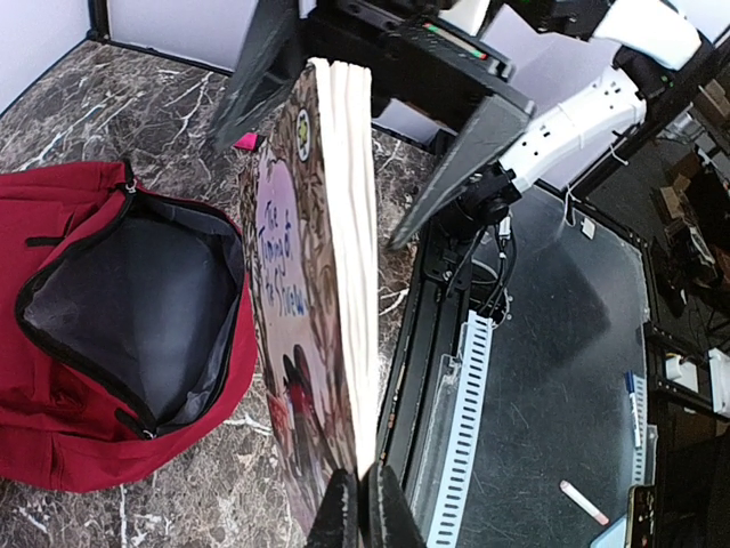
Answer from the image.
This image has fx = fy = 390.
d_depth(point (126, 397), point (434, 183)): 4.1 in.
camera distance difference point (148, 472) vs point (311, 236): 7.3 in.
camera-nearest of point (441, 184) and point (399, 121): Point (441, 184).
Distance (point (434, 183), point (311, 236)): 2.9 in.
